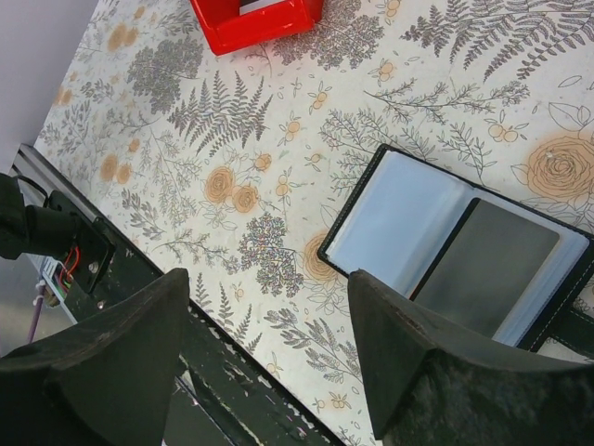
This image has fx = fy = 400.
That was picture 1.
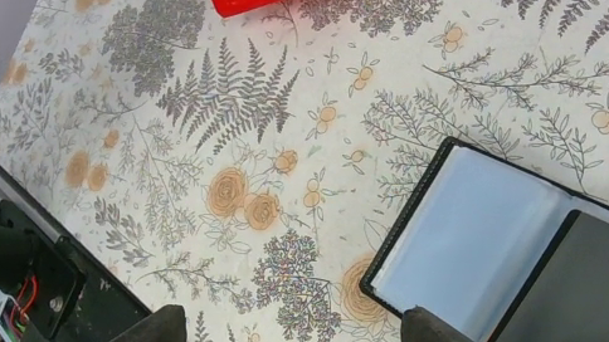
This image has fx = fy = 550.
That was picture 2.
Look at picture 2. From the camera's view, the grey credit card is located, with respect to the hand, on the right.
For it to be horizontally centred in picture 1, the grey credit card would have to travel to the left.
